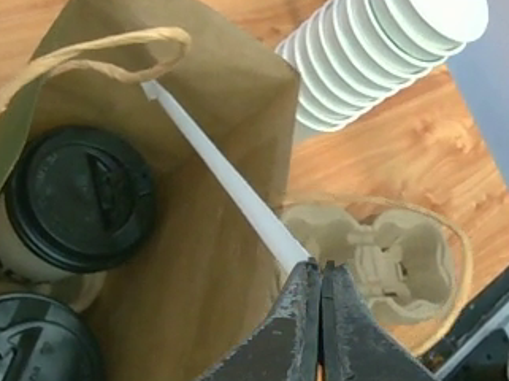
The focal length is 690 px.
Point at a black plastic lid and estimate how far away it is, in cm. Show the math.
Position in the image: (80, 197)
Endpoints: (32, 251), (129, 146)
Size in pixels = √((129 − 32)² + (251 − 146)²) = 143 px
Real size ≈ 8.3 cm
Depth = focal length × real size / size in pixels = 690 × 8.3 / 143 = 40.0 cm
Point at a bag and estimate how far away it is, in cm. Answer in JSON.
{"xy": [183, 300], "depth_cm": 35.1}
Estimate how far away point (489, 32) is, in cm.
91.5
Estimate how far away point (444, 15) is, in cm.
46.6
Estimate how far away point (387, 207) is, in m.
0.760
